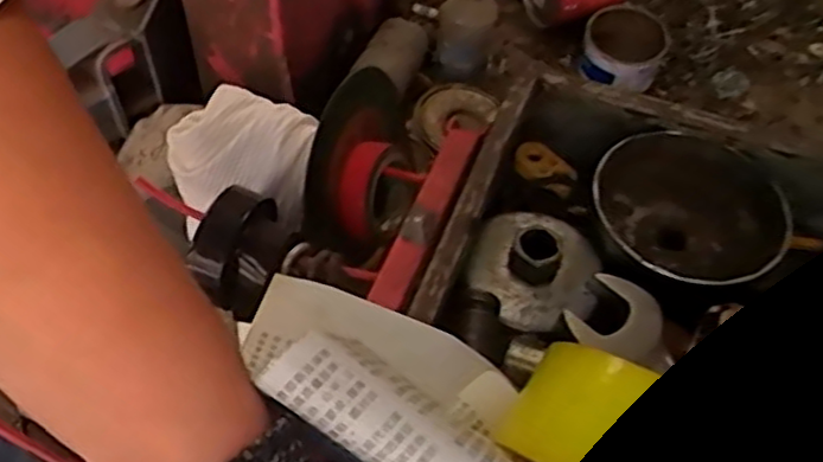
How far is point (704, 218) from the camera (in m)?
0.360
